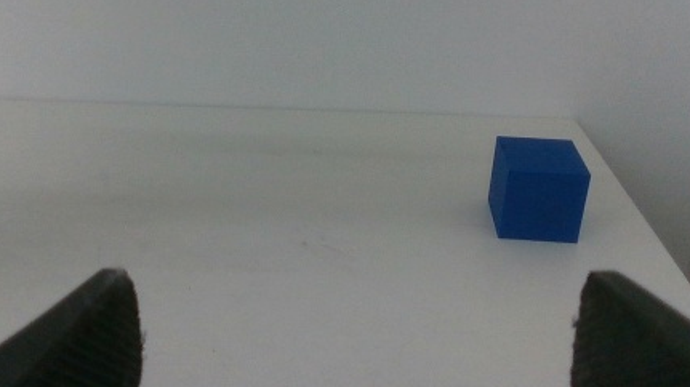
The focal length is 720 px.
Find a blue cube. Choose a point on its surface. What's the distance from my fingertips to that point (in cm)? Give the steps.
Where the fingertips would meet: at (357, 323), depth ≈ 11.9 cm
Blue cube: at (540, 189), depth ≈ 46.8 cm
Forward = object depth - fingertip depth = 46.8 - 11.9 = 34.9 cm
Right of the fingertips ≈ 14.0 cm
Down from the fingertips ≈ 0.7 cm
Distance = √(forward² + right² + down²) = √(34.9² + 14.0² + 0.7²) = 37.6 cm
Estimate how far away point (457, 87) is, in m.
0.69
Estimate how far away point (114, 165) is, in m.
0.56
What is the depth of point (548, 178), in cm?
46.4
